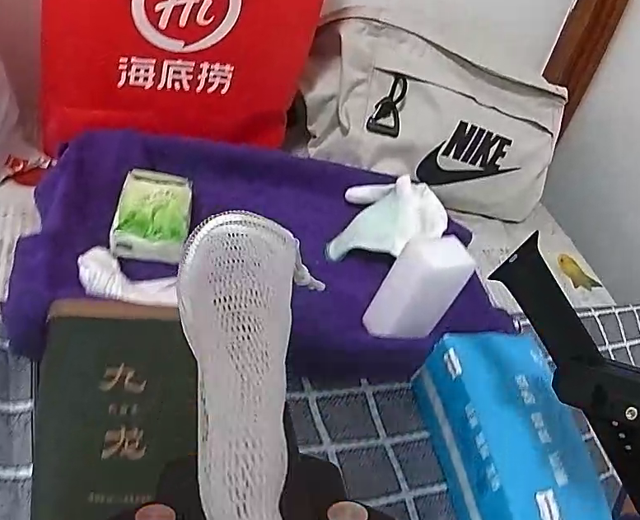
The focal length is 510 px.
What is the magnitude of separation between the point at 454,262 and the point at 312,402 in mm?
129

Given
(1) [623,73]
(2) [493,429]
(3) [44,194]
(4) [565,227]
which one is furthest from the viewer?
(4) [565,227]

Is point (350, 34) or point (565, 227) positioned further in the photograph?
point (565, 227)

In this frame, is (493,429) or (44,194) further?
(44,194)

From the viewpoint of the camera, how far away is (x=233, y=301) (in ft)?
0.342

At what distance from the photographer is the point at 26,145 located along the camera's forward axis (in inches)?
15.32

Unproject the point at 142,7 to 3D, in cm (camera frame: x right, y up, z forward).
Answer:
(-13.0, 19.7, 33.8)

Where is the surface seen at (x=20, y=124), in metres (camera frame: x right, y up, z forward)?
(-0.261, 0.125, 0.381)

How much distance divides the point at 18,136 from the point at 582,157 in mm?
782

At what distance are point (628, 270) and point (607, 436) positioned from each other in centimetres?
61.1

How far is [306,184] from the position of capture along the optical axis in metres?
0.465

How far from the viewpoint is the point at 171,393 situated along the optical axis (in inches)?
8.59

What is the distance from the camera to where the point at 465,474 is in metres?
0.283

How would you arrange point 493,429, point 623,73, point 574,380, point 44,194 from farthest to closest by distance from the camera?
point 623,73, point 44,194, point 493,429, point 574,380

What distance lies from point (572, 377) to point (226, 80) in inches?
13.79

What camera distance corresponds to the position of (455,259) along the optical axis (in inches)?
12.98

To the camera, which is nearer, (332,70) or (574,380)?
(574,380)

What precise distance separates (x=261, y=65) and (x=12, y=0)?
253 millimetres

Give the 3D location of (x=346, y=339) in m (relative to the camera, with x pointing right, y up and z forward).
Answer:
(0.017, -0.049, 0.312)

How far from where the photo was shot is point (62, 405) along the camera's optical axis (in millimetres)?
192

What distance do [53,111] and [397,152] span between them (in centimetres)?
32.3

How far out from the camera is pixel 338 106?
0.489 metres

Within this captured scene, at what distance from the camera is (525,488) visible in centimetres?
25.0
